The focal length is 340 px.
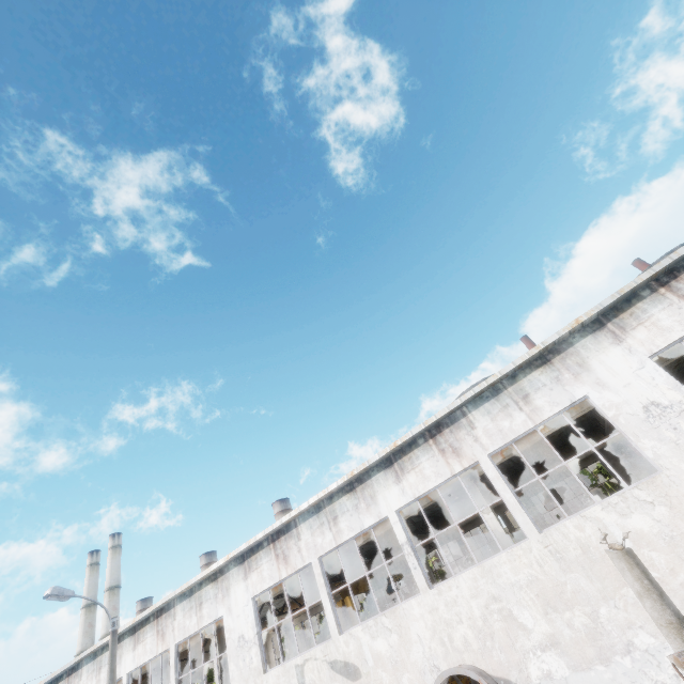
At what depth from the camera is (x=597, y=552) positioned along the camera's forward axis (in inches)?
373

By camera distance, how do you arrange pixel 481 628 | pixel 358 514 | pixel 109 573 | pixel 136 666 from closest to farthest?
pixel 481 628 < pixel 358 514 < pixel 136 666 < pixel 109 573

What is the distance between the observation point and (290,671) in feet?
43.1

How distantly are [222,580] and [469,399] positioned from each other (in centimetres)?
1471

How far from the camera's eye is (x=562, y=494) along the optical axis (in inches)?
2955

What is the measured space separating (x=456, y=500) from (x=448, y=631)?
17587mm

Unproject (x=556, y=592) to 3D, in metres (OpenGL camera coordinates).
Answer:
(6.05, -7.08, -9.66)

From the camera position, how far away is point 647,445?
9.70 meters

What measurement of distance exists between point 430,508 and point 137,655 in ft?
63.8

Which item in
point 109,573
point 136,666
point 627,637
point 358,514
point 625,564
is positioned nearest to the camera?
point 625,564

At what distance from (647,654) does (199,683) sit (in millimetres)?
47588

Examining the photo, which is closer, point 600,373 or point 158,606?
point 600,373

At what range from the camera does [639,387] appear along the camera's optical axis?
10266mm

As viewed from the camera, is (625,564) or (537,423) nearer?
(625,564)

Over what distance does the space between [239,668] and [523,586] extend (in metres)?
12.4

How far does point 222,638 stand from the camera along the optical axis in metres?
19.3

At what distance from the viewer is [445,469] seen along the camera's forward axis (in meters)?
12.6

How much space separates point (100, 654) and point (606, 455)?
34.4m

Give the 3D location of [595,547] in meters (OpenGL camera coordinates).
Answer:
(7.07, -5.73, -9.53)

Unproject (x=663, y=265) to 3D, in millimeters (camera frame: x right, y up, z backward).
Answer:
(10029, 2386, -10680)

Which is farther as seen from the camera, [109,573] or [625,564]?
[109,573]

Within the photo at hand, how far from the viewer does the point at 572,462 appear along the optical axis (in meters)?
22.8

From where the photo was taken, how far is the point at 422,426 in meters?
13.2
